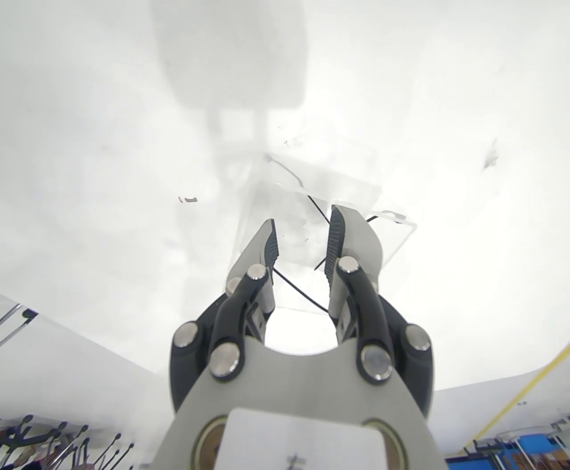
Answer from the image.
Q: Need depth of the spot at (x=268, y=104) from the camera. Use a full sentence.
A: Along the camera's viewing axis, the spot at (x=268, y=104) is 0.109 m out.
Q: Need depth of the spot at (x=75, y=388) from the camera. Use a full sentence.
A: Along the camera's viewing axis, the spot at (x=75, y=388) is 1.763 m out.
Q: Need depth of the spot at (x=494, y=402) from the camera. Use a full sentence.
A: Along the camera's viewing axis, the spot at (x=494, y=402) is 2.607 m out.
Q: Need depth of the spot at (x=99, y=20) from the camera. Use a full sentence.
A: Along the camera's viewing axis, the spot at (x=99, y=20) is 0.087 m out.
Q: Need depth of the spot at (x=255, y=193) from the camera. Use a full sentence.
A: Along the camera's viewing axis, the spot at (x=255, y=193) is 0.138 m out.
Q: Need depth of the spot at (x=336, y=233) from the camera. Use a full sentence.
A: Along the camera's viewing axis, the spot at (x=336, y=233) is 0.104 m out.
